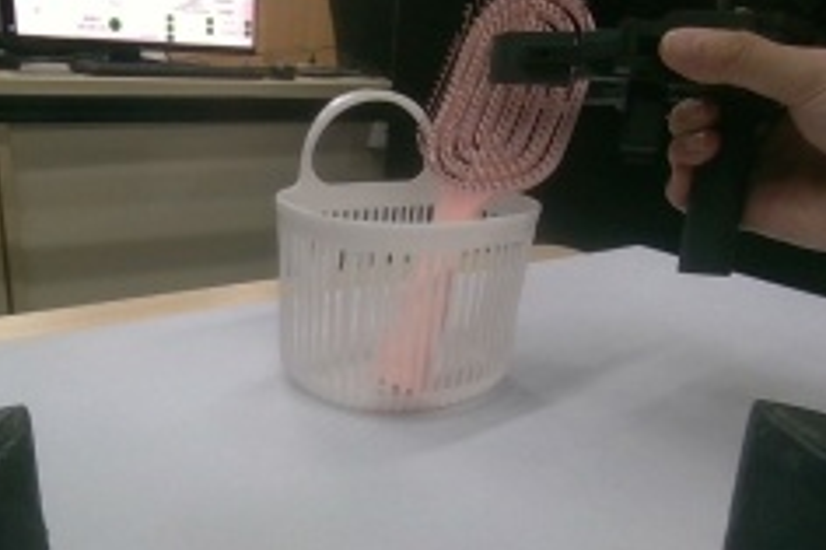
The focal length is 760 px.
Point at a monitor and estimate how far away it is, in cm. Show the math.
Location: (120, 12)
Opposite edges: (1, 14), (253, 14)
Apparent span = 253 - 1 = 252 px
Real span ~ 58.7 cm
Depth = focal length * real span / apparent span = 760 * 58.7 / 252 = 177.0 cm
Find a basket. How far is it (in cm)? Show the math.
Location: (404, 285)
Opposite edges: (277, 231), (521, 280)
Apparent span = sqrt((521 - 277)**2 + (280 - 231)**2) = 249 px
Real span ~ 12.0 cm
Depth = focal length * real span / apparent span = 760 * 12.0 / 249 = 36.6 cm
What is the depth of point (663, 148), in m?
0.360
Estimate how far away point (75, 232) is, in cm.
153.0
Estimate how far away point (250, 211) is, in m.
1.694
